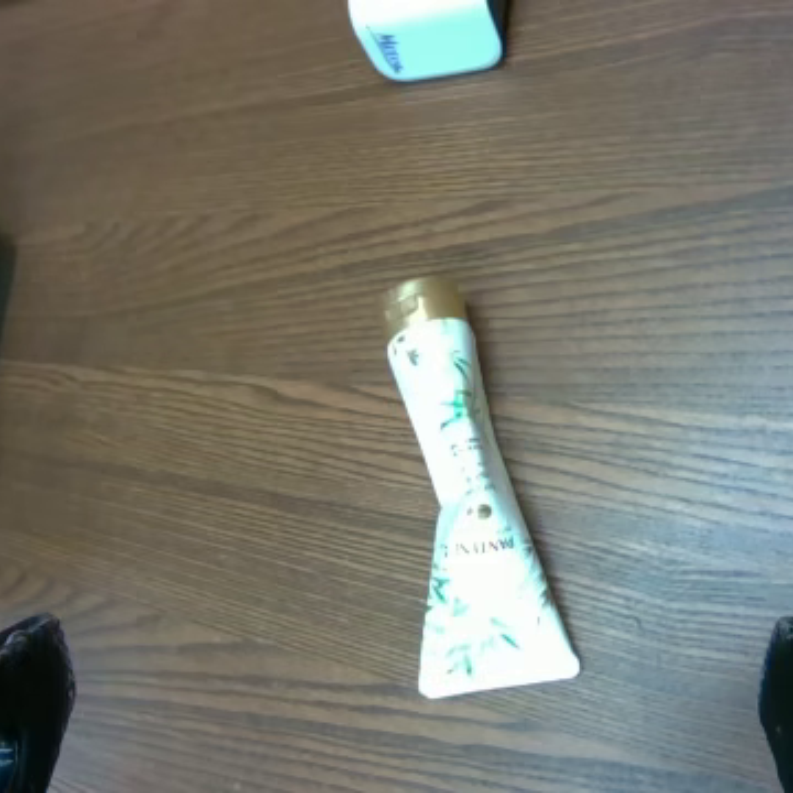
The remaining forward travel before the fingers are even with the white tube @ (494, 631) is 19 cm.
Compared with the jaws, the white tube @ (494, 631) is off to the right.
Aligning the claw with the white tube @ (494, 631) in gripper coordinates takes 4 cm to the right and 17 cm down.
